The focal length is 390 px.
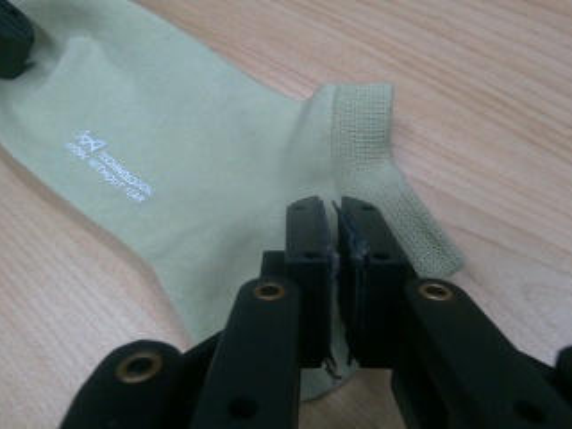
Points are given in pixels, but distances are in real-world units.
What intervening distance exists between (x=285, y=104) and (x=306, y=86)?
0.026 m

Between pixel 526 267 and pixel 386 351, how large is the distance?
0.058 m

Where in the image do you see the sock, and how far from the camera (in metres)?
(197, 195), 0.108 metres

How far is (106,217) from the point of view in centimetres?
11.1

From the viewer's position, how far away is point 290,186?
106 millimetres

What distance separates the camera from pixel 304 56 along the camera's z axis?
6.11 inches

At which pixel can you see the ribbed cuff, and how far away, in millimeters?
(376, 168), 104 millimeters

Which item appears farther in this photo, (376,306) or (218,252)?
(218,252)

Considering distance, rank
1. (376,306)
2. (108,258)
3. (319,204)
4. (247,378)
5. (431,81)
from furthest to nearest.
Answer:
(431,81) → (108,258) → (319,204) → (376,306) → (247,378)

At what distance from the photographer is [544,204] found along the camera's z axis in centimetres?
11.7

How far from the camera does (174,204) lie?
0.352 ft

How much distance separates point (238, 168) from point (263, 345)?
64mm

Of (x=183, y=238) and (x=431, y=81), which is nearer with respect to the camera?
(x=183, y=238)

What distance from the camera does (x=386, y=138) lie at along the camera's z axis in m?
0.106

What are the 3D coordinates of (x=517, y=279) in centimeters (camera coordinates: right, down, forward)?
(6.5, 1.8, 10.7)

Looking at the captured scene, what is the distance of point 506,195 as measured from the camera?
0.119 m

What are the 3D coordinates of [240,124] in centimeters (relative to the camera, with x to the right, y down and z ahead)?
(-1.4, -2.8, 12.2)

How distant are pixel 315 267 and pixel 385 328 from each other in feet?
0.060

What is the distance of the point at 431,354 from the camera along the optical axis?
59 mm
